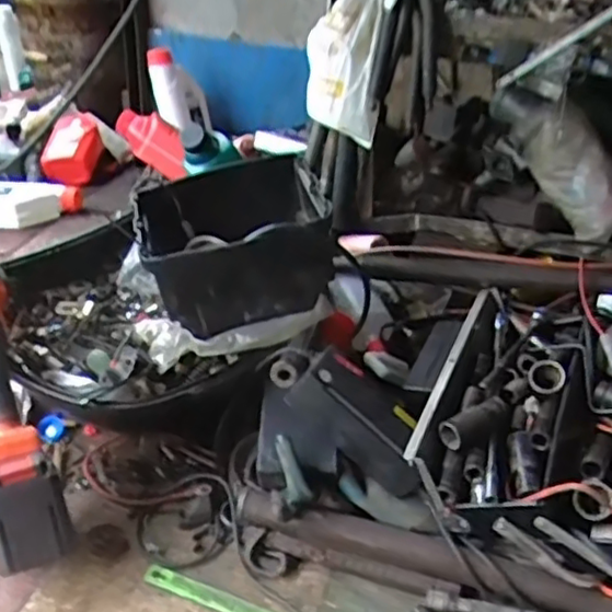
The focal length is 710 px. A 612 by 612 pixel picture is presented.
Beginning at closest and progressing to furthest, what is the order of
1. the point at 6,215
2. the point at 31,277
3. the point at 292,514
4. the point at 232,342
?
the point at 292,514 → the point at 232,342 → the point at 31,277 → the point at 6,215

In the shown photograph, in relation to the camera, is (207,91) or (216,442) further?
(207,91)

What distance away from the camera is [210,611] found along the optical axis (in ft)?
2.344

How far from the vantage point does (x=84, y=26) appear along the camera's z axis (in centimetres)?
167.5

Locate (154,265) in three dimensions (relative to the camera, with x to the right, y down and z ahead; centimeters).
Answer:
(-17.4, -4.6, 81.1)

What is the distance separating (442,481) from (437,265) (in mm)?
387

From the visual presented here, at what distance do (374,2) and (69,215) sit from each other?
2.730ft

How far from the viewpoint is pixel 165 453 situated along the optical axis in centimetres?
89.6

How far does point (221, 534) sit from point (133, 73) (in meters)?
1.058

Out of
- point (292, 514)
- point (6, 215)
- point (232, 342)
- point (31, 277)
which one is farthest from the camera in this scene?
point (6, 215)

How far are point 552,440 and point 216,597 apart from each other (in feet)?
1.300

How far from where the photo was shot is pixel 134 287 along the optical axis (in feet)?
3.394

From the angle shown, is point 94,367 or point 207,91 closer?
point 94,367

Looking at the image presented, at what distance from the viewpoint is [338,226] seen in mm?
1194

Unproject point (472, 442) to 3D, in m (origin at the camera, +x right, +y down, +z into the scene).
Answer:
(0.178, 0.147, 0.758)

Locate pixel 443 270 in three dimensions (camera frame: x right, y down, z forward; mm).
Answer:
(201, -51, 1037)

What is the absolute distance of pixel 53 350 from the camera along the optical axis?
2.812 ft

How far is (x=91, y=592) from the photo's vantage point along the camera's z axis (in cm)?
73.1

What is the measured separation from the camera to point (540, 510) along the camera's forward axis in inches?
27.39

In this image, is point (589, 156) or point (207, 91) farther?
point (207, 91)

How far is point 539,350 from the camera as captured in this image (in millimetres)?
921

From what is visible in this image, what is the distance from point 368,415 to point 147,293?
423 millimetres

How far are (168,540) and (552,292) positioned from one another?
63.6 cm
